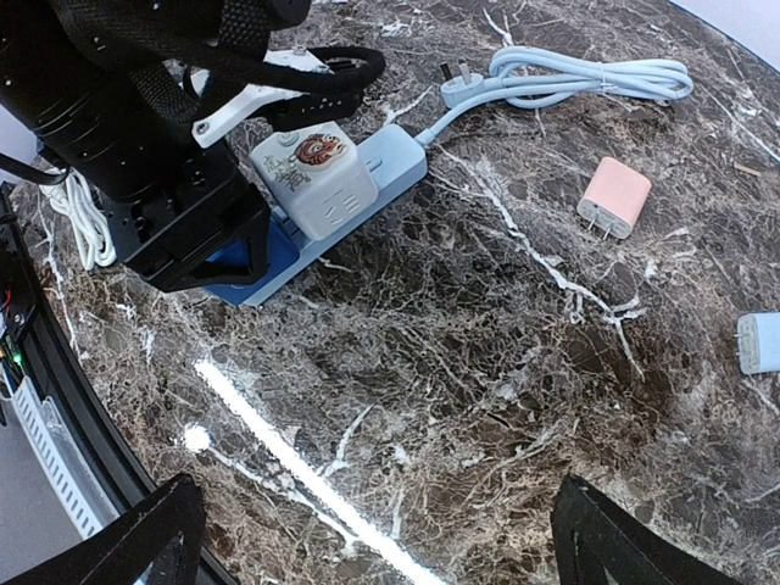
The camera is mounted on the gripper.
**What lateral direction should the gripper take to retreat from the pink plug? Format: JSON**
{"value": "left"}

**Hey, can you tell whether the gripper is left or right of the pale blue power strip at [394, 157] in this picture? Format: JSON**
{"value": "left"}

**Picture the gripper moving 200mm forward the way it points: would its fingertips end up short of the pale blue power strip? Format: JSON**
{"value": true}

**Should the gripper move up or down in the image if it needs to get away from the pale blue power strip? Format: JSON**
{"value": "down"}

